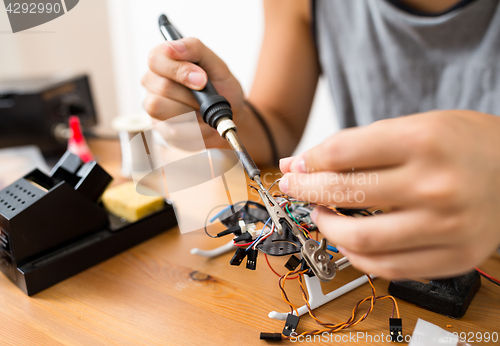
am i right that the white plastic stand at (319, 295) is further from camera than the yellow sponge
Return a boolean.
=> false
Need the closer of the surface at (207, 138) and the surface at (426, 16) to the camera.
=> the surface at (207, 138)
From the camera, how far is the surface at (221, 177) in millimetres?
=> 408 millimeters
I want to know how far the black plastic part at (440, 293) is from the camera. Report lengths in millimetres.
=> 365 millimeters
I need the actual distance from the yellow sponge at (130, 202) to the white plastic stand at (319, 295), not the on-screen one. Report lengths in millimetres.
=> 224 millimeters
